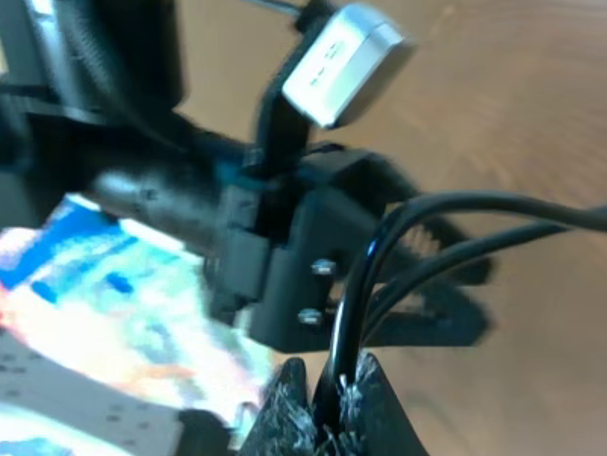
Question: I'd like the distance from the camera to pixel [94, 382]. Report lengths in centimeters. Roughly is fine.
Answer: 48 cm

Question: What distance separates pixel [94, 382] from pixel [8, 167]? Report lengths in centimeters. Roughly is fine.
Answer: 32 cm

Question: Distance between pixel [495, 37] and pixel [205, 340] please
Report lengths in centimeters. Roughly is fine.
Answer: 87 cm

